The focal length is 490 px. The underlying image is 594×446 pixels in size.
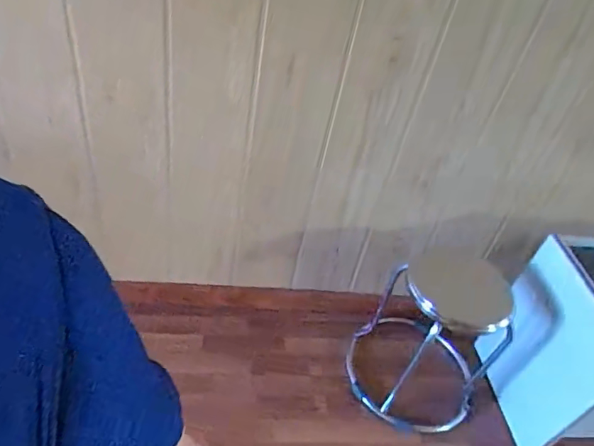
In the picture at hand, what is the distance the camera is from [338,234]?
1.44m

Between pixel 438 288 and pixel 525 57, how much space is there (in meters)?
0.69

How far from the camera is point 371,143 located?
127.7 centimetres

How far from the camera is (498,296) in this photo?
1.47 meters

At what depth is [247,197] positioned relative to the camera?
1.41 metres

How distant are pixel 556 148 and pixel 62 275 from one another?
1339 millimetres

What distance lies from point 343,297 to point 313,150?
0.53 meters

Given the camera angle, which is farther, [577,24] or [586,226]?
[586,226]

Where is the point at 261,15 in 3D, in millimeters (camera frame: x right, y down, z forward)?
(-67, -387, 908)

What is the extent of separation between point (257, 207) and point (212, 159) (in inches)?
7.69

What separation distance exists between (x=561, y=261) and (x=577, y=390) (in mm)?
327

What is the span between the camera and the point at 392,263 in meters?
1.51

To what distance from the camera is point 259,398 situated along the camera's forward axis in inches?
52.57

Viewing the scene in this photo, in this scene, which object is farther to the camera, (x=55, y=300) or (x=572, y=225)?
(x=572, y=225)

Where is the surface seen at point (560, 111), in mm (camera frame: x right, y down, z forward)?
(622, -264, 1224)

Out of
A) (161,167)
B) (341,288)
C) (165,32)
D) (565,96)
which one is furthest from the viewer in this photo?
(341,288)

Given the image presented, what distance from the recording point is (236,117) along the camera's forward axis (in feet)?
4.01

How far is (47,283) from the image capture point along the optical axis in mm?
207

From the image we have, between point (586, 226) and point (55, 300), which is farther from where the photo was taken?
point (586, 226)

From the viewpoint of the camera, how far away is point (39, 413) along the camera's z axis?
0.748 feet

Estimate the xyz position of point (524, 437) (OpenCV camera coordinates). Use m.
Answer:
(0.608, 0.579, 1.382)

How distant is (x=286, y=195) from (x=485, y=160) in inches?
20.71

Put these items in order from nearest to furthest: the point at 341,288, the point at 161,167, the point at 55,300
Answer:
the point at 55,300 → the point at 161,167 → the point at 341,288
